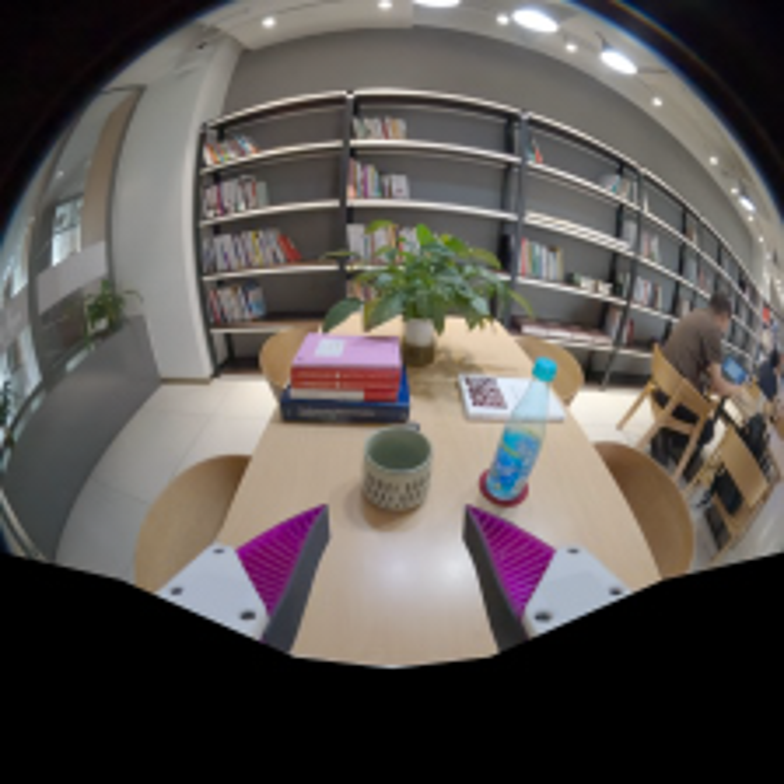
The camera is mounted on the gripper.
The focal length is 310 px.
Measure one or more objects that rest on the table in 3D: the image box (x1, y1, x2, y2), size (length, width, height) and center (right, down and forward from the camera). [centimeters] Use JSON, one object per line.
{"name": "ceramic cup", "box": [364, 427, 430, 511], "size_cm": [10.2, 9.5, 9.1], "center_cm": [0.9, 11.7, 43.6]}

